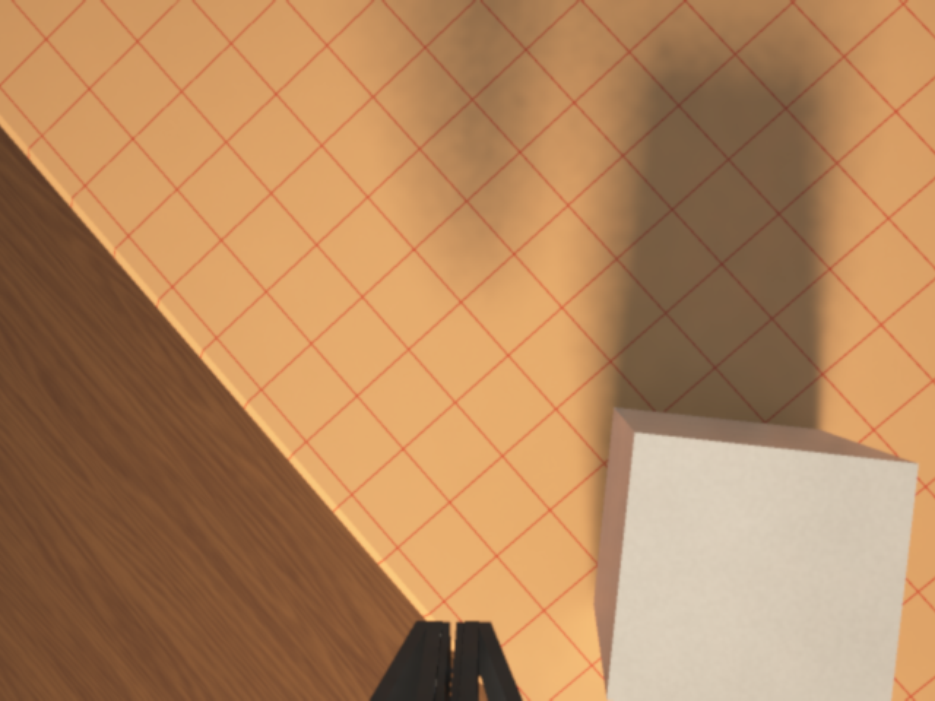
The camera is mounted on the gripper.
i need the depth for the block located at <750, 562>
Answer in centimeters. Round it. 9 cm
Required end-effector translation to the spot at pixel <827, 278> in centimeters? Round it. 6 cm to the right / 4 cm up / 4 cm forward
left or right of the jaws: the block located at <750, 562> Right
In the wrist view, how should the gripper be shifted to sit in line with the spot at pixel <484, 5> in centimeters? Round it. 0 cm to the right / 8 cm up
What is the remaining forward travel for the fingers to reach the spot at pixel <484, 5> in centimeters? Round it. 6 cm
